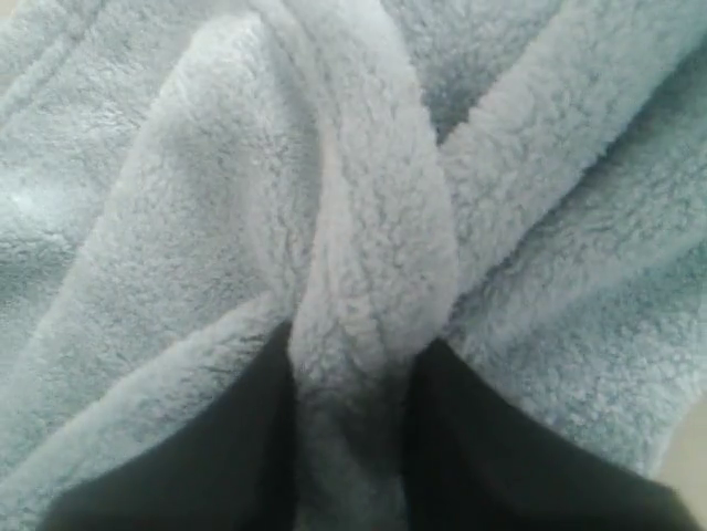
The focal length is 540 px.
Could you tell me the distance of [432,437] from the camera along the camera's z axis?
95 millimetres

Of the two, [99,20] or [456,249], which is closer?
[456,249]

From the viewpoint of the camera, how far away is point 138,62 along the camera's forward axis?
157 mm

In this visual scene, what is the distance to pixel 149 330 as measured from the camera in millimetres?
145

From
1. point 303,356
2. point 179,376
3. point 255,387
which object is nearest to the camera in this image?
point 255,387

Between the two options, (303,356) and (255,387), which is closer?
(255,387)

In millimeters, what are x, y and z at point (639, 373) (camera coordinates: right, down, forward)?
(68, 31, 129)

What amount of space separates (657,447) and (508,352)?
4.0cm

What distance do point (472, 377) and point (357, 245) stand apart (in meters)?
0.042

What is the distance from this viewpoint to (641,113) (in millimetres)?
128

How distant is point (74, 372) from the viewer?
147 mm

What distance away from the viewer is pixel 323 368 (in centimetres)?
11.5

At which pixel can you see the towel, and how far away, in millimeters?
(365, 199), 122 millimeters

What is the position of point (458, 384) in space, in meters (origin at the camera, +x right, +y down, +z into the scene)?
(0.017, 0.023, 0.088)

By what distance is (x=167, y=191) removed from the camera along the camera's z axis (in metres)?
0.146

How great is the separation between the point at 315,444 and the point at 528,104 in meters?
0.090

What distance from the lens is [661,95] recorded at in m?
0.127
